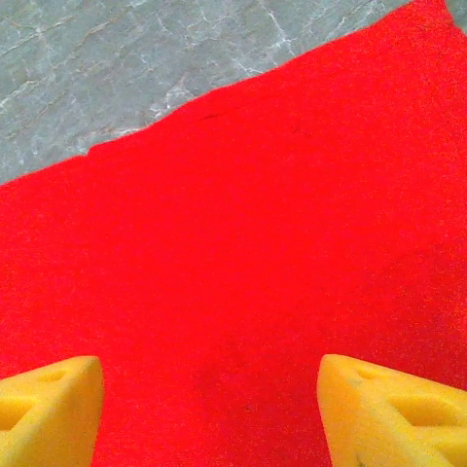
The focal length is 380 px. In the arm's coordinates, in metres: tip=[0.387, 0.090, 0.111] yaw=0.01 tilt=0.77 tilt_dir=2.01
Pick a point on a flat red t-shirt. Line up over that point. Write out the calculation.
Flat red t-shirt: pixel (263, 224)
Going straight down, the gripper lands at: (282, 348)
Offset right in the image ≈ -0.006 m
Offset up in the image ≈ 0.059 m
Image right, in the arm's axes = (cos(yaw), sin(yaw)) = (cos(0.01), sin(0.01)) = (1.000, 0.010)
Image up, in the arm's axes = (-sin(yaw), cos(yaw)) = (-0.010, 1.000)
Move = offset right × image right + offset up × image up = -0.006 × (1.000, 0.010) + 0.059 × (-0.010, 1.000) = (-0.007, 0.059) m
New position = tip + move = (0.387, 0.090) + (-0.007, 0.059) = (0.380, 0.149) m
Distance to move = √((-0.007)² + 0.059²) = 0.059 m
Lined up before moving (within 0.02 m)? 0.059 ≥ 0.02, so no
